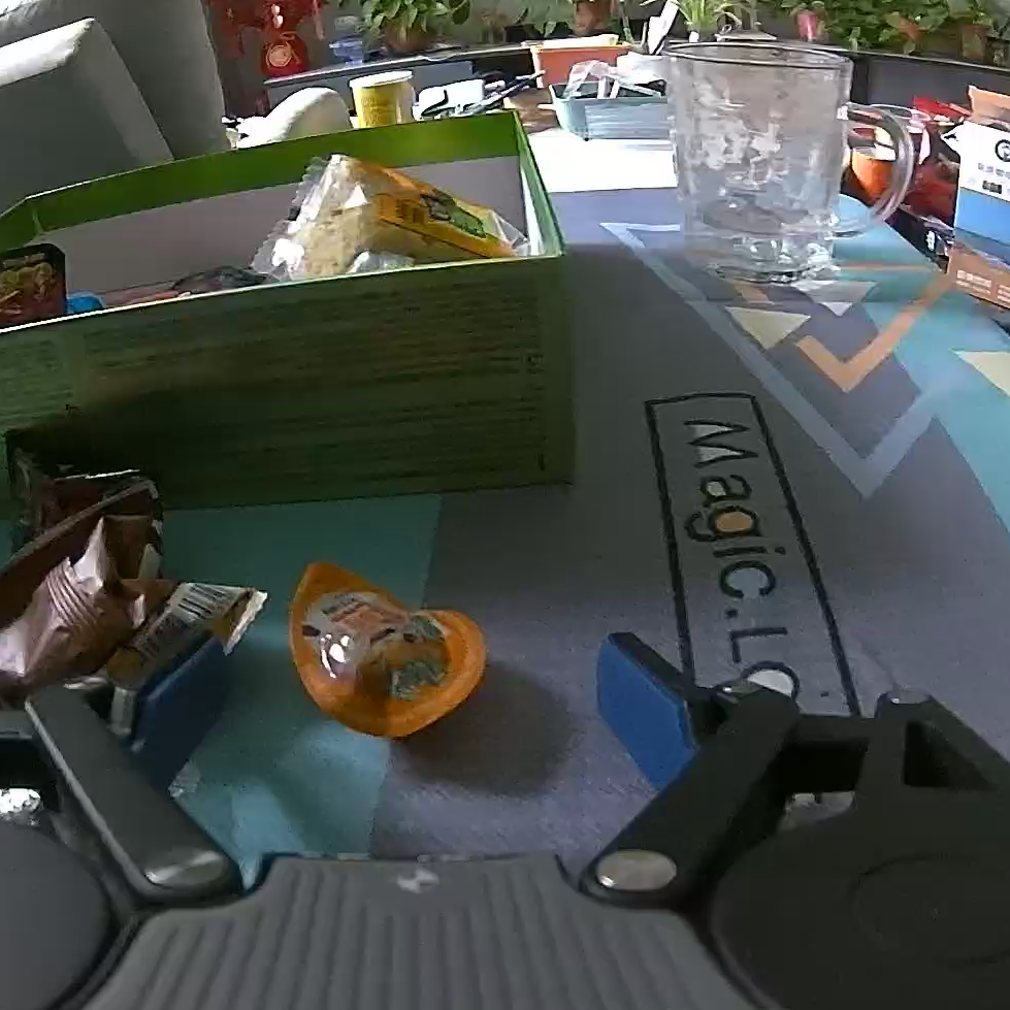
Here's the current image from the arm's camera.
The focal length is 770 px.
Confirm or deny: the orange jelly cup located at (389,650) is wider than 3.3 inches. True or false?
False.
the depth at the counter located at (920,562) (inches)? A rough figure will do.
6 inches.
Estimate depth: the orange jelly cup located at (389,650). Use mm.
144 millimeters.
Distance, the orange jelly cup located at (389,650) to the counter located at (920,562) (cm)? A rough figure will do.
14 centimeters.
